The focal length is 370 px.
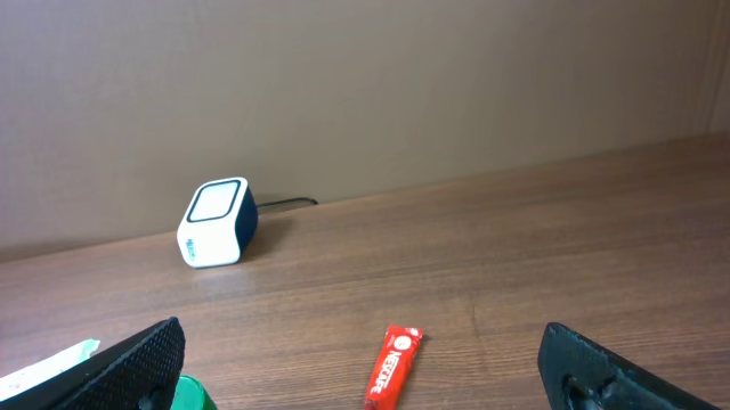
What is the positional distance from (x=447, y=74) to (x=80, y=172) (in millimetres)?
642

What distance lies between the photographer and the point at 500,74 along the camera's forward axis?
54.9cm

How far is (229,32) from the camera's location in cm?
53.2

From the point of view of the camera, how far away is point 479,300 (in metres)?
0.359

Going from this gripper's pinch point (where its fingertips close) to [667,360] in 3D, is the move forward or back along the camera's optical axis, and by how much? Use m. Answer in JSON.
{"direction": "forward", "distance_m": 0.171}

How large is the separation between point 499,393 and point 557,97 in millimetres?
465

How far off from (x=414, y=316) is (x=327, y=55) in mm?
390

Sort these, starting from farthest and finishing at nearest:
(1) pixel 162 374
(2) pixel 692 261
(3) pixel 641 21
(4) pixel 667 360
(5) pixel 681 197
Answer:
1. (3) pixel 641 21
2. (5) pixel 681 197
3. (2) pixel 692 261
4. (4) pixel 667 360
5. (1) pixel 162 374

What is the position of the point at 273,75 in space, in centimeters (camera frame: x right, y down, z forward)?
(-13.4, -19.4, 55.9)

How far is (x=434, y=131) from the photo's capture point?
0.592m

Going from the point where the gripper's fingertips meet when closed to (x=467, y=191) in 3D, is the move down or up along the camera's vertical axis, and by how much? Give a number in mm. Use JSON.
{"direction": "up", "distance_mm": 53}

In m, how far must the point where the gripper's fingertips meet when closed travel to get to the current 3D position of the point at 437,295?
0.300

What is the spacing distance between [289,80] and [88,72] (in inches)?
12.20

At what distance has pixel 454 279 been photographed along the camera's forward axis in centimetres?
39.5

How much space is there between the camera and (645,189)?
0.477 meters

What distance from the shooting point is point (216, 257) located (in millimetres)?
520

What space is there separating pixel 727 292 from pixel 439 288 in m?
0.239

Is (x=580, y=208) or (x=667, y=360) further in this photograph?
(x=580, y=208)

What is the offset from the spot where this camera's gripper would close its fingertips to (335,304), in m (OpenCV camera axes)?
(-0.028, 0.074, 0.304)

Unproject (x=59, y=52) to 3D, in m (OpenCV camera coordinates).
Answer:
(-0.453, -0.227, 0.550)

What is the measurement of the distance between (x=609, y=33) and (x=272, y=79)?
493 mm

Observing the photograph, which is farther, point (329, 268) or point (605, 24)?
point (605, 24)

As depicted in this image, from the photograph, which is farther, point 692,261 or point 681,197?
point 681,197

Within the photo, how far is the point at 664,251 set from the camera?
0.367 metres

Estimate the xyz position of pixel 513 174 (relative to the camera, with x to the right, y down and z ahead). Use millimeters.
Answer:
(245, -47, 595)

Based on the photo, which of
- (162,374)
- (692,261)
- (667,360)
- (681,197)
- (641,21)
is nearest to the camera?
(162,374)

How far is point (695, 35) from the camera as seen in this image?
52.0 centimetres
